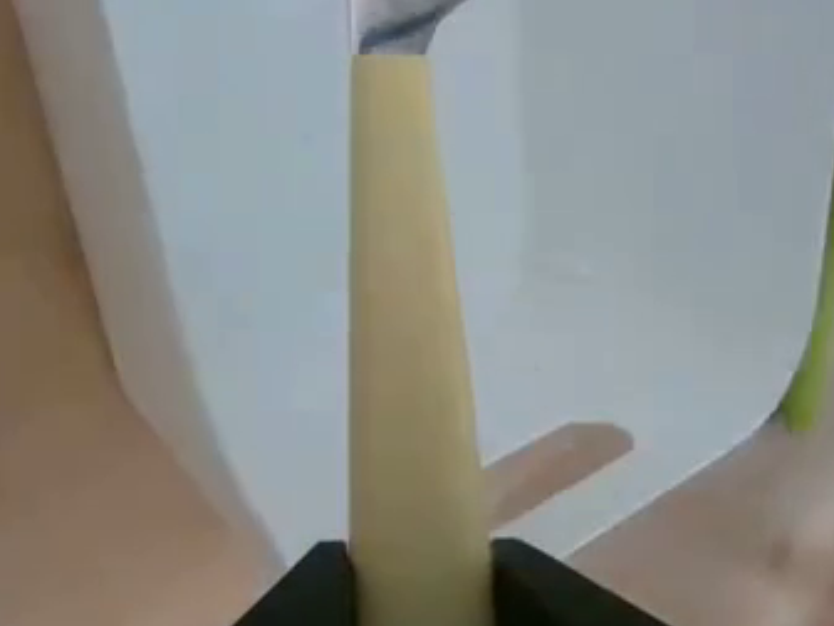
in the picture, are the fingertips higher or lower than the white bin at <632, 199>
lower
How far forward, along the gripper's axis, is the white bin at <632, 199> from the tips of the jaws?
10.6 cm
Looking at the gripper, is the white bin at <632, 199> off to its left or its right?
right
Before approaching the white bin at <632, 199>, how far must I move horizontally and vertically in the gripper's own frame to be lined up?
right 6.0 cm / up 4.1 cm
